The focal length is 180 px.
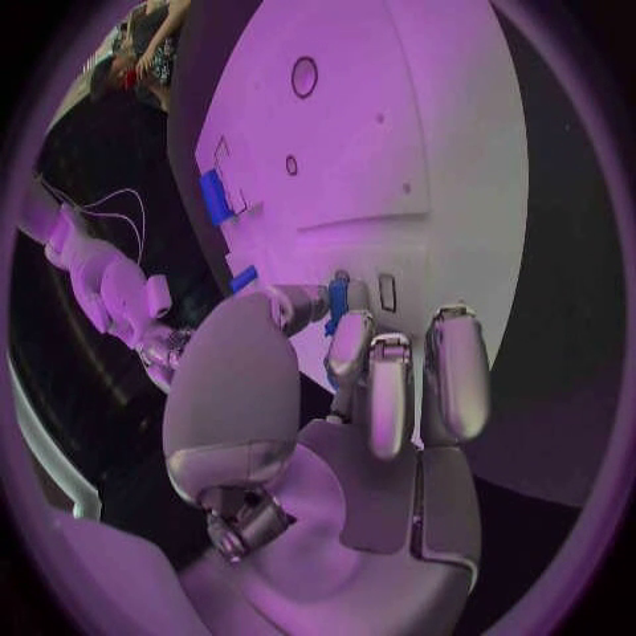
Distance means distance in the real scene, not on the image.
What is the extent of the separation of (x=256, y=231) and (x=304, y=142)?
0.125m

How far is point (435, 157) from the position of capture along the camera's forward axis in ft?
0.204

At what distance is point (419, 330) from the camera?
110 mm

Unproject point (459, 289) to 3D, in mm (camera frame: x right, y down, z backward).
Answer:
(80, -13, -84)

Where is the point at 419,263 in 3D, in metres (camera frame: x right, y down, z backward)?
(0.056, -0.025, -0.091)

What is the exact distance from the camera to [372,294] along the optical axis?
0.405ft

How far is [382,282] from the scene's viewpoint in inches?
4.48

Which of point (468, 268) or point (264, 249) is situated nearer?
point (468, 268)

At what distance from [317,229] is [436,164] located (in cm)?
9.4

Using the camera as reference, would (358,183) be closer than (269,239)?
Yes

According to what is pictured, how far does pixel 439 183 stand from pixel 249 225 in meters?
0.211

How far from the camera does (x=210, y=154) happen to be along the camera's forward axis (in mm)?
190

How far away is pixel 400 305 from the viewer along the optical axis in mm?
112

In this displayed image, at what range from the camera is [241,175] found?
5.70 inches

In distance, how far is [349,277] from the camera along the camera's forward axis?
0.132 meters

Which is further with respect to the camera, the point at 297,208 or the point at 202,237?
the point at 202,237

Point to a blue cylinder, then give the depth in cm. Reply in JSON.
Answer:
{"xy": [215, 198], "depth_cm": 19.0}
